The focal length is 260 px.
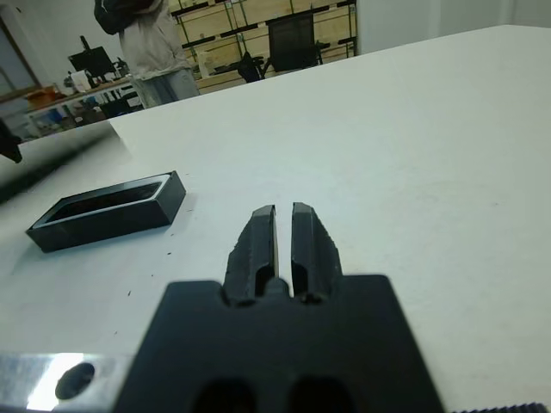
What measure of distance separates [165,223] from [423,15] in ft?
9.41

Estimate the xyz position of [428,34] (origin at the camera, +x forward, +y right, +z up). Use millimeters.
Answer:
(2170, 1240, 1606)

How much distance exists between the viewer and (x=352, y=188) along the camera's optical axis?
186 mm

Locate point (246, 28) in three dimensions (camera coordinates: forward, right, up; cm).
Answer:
(240.8, -35.7, 182.1)

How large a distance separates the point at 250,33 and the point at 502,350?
9.838 ft

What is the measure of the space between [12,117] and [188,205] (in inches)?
182.44

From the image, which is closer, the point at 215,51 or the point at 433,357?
the point at 433,357

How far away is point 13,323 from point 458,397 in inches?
8.57

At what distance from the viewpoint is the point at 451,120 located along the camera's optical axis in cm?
25.2

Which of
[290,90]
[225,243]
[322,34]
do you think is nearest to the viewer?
[225,243]

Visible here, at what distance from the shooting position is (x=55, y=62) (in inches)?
117.94

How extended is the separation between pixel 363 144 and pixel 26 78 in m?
4.71

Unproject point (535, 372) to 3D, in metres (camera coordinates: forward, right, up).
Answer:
(0.077, 0.079, -0.048)

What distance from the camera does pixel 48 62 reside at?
9.821 feet

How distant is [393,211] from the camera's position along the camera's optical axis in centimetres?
15.6

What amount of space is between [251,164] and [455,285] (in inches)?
7.89

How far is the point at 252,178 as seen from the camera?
23.1 cm

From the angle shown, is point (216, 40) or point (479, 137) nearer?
point (479, 137)

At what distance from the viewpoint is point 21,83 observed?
3.07 meters

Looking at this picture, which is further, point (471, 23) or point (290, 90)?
point (471, 23)

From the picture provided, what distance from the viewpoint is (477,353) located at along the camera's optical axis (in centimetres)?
8.6

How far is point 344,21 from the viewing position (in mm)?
2403

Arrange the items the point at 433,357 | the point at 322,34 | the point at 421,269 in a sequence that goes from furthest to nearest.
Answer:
the point at 322,34, the point at 421,269, the point at 433,357
